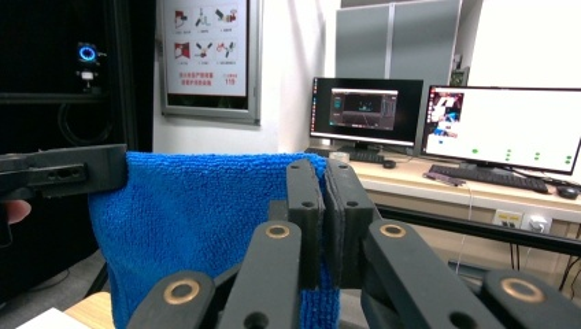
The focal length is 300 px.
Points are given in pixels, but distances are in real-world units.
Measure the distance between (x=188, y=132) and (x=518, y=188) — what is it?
160.4cm

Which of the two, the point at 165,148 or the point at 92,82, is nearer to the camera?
the point at 92,82

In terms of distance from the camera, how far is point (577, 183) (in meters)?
1.254

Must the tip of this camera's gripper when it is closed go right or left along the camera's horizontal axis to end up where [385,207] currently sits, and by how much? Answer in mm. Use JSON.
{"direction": "right", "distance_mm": 316}

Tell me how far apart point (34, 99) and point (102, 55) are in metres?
0.346

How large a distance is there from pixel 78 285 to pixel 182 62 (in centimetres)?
129.2

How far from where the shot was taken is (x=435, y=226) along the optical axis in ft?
3.098

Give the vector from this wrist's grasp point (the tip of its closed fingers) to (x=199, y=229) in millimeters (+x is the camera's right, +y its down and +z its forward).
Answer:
(-57, 28, 44)

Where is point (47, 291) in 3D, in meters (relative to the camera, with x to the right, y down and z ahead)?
(-1.225, 0.642, 1.493)

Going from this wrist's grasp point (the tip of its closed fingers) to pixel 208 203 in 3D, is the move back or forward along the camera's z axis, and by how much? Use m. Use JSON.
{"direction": "forward", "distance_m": 0.036}

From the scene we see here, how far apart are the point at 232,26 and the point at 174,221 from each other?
144.9cm

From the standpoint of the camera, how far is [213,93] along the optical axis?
153.9cm

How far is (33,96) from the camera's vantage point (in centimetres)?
116.4

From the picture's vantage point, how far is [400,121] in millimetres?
1620

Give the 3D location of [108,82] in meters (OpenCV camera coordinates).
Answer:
(-0.845, -0.379, 1.381)

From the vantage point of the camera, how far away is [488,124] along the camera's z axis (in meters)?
1.397

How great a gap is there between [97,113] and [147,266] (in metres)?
1.575

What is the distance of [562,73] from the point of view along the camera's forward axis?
94.57 inches

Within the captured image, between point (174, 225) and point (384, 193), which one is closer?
point (174, 225)

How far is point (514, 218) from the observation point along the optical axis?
1131 mm

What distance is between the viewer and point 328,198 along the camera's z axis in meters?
0.093

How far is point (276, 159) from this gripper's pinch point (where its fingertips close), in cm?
2.3

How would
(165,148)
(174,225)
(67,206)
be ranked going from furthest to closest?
(165,148), (67,206), (174,225)

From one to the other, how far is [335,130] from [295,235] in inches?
69.20

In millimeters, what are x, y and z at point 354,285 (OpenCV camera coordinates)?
(18, 35, 84)

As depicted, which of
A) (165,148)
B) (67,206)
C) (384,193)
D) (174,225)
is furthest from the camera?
(165,148)
